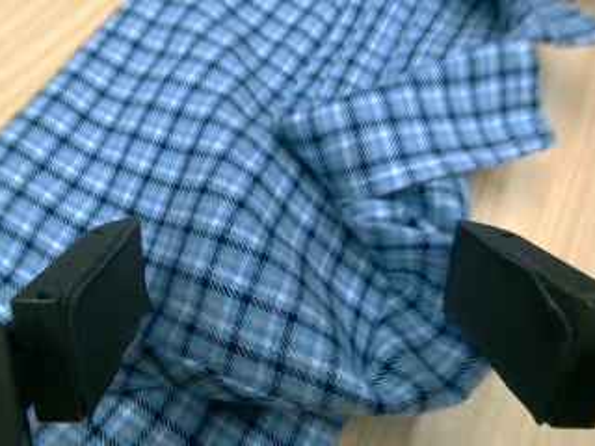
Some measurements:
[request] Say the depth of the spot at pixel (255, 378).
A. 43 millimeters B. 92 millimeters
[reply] B.
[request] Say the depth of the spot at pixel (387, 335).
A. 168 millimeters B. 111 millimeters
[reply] B.
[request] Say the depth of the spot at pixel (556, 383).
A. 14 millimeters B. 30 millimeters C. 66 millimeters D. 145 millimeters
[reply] C.
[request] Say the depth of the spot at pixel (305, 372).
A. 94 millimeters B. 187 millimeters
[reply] A.
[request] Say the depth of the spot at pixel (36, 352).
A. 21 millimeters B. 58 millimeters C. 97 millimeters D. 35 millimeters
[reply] B.
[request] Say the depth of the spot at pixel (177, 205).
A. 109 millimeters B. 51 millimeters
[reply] A.
